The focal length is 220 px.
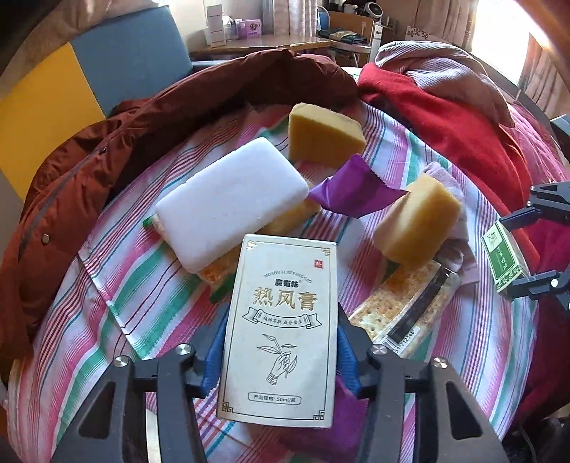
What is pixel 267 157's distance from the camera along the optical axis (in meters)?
0.143

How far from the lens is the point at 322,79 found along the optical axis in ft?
0.762

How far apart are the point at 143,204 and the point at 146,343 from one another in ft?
0.474

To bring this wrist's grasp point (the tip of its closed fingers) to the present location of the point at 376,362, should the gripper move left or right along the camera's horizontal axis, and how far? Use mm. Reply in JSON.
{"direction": "right", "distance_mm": 36}

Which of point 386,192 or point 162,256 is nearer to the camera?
point 386,192

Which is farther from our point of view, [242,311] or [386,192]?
[386,192]

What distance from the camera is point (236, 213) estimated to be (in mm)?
133

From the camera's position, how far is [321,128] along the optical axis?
0.187m

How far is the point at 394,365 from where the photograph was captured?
0.065 metres

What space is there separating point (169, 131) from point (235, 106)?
11.2cm

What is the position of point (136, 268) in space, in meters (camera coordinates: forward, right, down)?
(0.161, -0.125, 0.017)

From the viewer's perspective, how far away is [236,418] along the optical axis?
72mm

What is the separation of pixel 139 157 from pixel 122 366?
24.8 cm

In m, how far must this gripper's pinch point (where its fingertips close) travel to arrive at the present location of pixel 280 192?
0.071

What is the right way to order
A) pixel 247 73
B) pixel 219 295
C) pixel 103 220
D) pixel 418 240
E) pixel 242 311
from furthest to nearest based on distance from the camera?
pixel 247 73, pixel 103 220, pixel 219 295, pixel 418 240, pixel 242 311

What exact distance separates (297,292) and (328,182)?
0.303ft

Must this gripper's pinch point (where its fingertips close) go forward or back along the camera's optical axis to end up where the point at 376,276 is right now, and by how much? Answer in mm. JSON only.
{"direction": "forward", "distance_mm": 31}

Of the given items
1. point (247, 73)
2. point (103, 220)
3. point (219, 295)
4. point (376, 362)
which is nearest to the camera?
point (376, 362)

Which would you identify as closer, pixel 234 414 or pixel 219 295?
pixel 234 414

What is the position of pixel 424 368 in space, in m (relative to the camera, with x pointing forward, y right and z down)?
(0.065, 0.059, 0.048)

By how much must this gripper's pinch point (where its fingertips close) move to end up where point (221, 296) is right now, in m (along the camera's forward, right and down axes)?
(0.020, -0.042, -0.001)

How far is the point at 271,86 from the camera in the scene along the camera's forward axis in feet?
0.843

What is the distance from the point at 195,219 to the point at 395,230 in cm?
13.0

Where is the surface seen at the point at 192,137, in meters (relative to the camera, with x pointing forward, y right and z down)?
(0.253, -0.119, -0.151)

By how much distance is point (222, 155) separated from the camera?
231 mm

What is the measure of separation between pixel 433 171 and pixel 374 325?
0.515 ft

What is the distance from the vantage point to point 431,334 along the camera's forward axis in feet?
0.435
